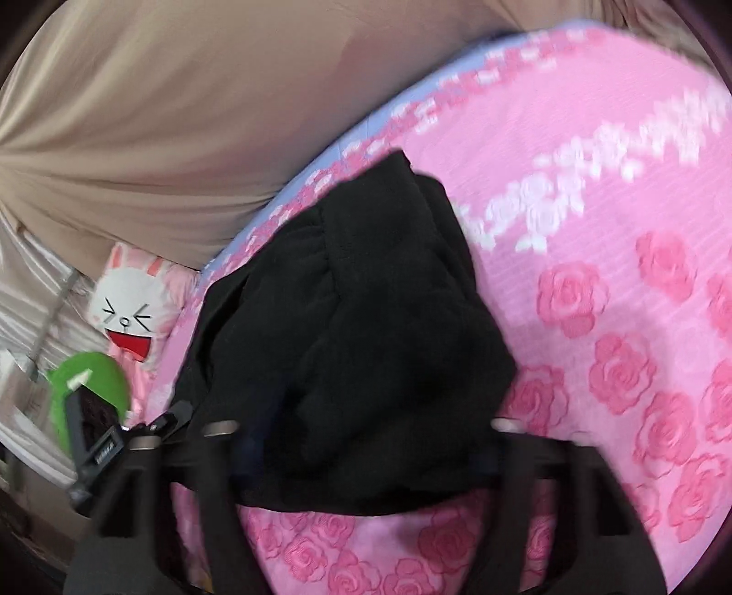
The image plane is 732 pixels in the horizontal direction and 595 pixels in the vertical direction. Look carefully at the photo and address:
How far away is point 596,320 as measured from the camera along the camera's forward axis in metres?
0.095

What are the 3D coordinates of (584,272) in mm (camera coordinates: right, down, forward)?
(110, -14, 108)

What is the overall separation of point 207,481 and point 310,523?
124 millimetres

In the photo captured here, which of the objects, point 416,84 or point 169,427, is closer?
point 169,427

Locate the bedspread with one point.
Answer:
(618, 321)

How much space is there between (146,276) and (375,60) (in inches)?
32.20

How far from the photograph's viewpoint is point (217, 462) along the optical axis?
5.8 cm

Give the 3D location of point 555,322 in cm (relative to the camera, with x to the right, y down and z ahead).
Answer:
(8.9, 1.0, 11.0)

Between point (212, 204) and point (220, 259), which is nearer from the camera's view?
point (212, 204)

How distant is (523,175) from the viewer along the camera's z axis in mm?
163

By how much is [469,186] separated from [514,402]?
157mm

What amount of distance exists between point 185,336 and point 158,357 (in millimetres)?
222

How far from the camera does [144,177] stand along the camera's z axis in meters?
0.411

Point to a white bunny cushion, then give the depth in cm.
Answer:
(128, 311), 62.2 cm

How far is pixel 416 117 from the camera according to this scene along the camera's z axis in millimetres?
328

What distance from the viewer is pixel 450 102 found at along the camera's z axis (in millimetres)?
288

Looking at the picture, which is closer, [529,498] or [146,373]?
[529,498]

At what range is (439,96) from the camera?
316mm

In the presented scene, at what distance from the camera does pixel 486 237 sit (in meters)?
0.162
